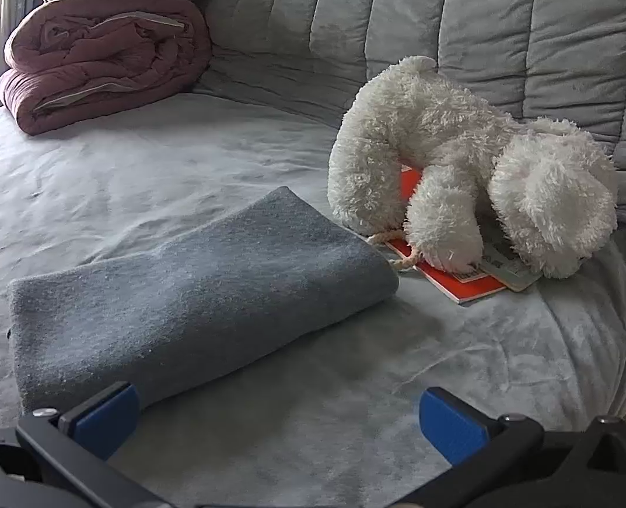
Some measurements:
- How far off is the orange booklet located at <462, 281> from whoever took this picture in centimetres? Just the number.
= 35.6
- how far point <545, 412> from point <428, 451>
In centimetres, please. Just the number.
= 9.0
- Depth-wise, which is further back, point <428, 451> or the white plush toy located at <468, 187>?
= white plush toy located at <468, 187>
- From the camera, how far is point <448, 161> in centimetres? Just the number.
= 38.2
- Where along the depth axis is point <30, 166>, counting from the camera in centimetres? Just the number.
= 60.0
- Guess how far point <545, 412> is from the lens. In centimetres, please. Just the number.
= 23.5
